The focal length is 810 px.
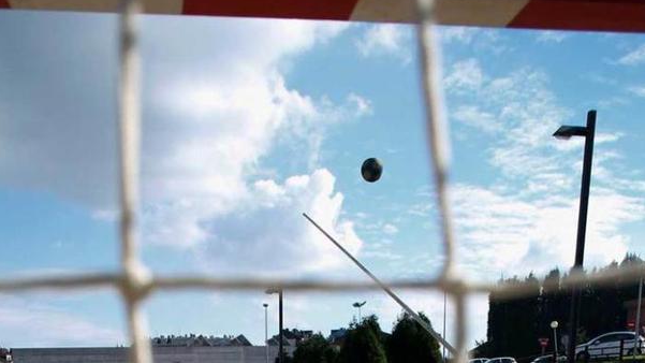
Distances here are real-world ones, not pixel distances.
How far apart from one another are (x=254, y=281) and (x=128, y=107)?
18.7 inches

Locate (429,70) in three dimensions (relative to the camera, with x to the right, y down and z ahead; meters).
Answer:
(0.25, -0.26, 1.91)

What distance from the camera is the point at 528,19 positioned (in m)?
2.83

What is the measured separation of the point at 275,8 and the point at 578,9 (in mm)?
1014

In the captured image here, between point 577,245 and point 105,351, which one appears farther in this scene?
point 105,351

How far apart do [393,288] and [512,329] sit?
154ft

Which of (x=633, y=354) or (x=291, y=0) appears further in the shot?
(x=633, y=354)

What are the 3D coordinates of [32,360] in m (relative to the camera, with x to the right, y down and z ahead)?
(-21.38, 13.19, 58.80)

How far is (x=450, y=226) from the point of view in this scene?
1946 millimetres

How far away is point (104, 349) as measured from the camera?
4745cm

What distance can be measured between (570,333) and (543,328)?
37792 millimetres

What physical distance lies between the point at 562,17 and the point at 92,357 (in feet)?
162

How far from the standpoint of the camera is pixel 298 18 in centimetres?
281

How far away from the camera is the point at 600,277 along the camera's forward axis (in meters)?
2.13

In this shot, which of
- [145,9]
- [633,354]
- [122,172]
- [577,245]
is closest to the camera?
[122,172]

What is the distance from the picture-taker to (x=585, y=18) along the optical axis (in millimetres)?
2854

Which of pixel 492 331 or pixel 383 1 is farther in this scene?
pixel 492 331

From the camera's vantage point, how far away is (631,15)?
2.83 m

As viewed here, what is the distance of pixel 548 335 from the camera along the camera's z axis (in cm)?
4711

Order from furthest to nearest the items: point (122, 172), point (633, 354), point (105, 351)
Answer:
point (105, 351) → point (633, 354) → point (122, 172)

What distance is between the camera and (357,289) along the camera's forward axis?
193 centimetres

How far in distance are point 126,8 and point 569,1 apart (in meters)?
1.58

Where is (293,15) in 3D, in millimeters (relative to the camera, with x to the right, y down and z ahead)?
(-100, -563, 2780)
